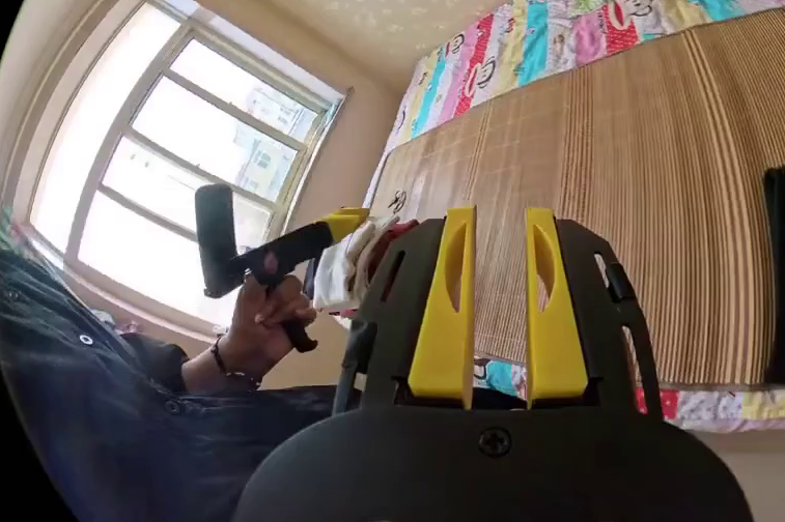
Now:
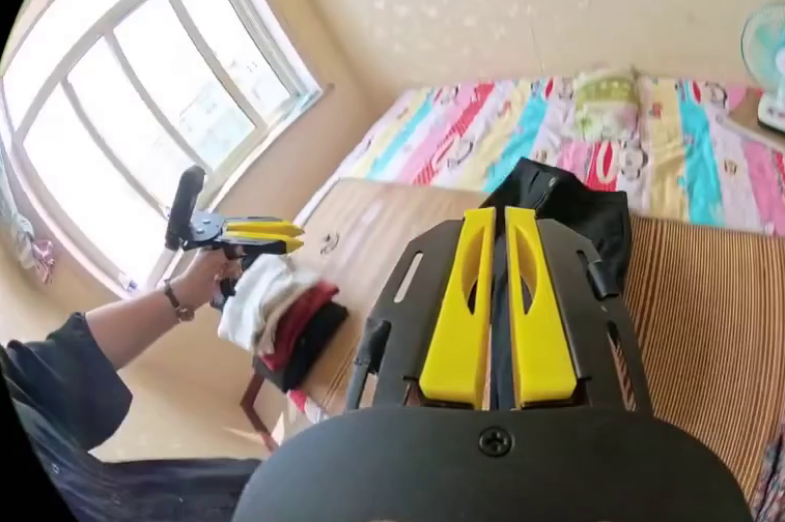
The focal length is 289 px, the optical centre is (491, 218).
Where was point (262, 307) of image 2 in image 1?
[349, 254]
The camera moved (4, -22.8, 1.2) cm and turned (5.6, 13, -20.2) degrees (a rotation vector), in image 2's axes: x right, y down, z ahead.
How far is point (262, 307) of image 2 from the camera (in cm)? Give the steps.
Match in image 1: (349, 254)
Lens distortion: too large to triangulate
Depth by eye ≈ 58.3 cm
